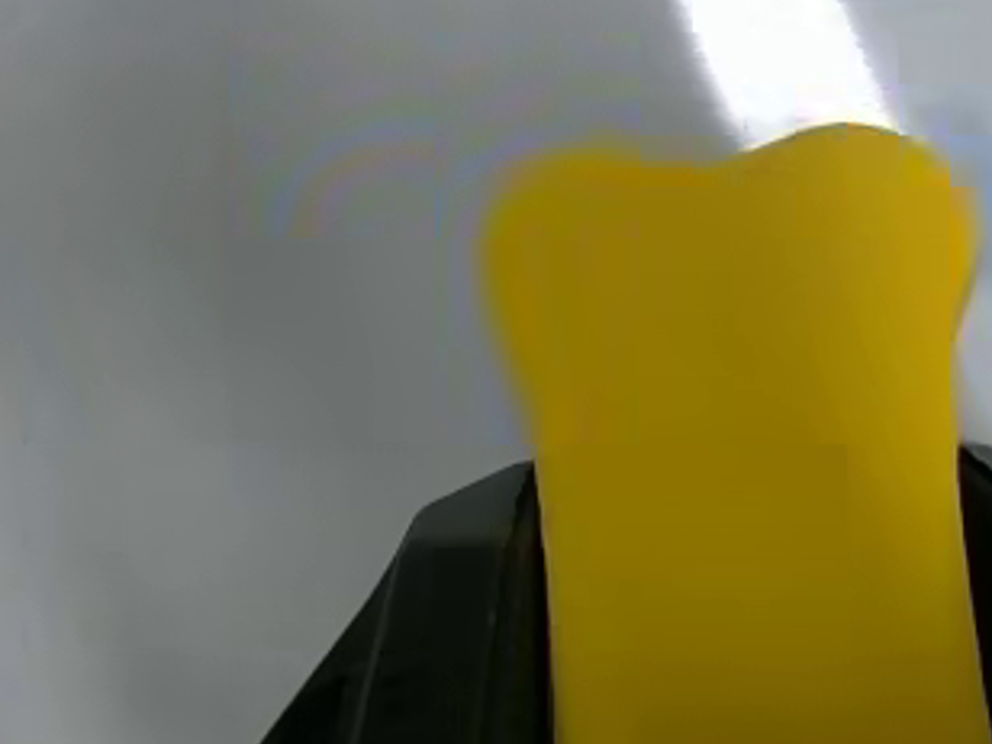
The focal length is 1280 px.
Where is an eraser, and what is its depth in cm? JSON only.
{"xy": [774, 652], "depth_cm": 7.8}
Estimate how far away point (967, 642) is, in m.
0.079
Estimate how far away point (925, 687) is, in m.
0.078
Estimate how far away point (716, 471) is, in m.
0.079
